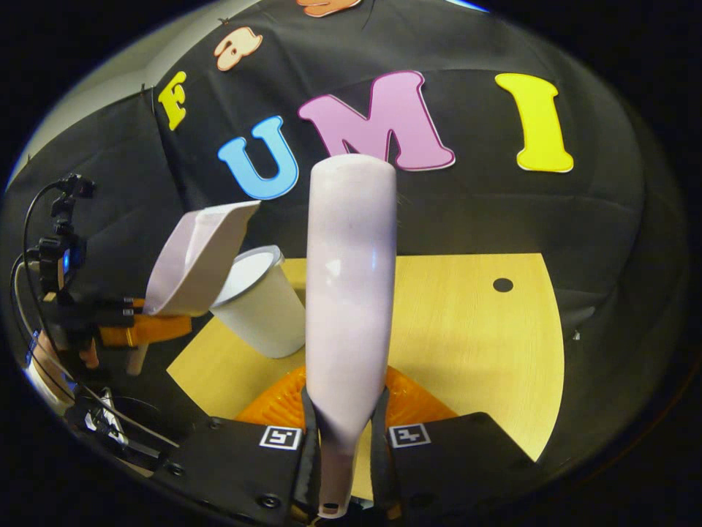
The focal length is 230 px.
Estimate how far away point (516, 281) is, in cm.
44.9
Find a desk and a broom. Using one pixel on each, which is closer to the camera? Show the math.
Desk: pixel (469, 329), depth ≈ 41.9 cm
Broom: pixel (347, 293), depth ≈ 8.9 cm
Depths: 8.9 < 41.9
Answer: broom
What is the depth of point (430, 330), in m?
0.459
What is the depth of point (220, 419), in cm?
6.4
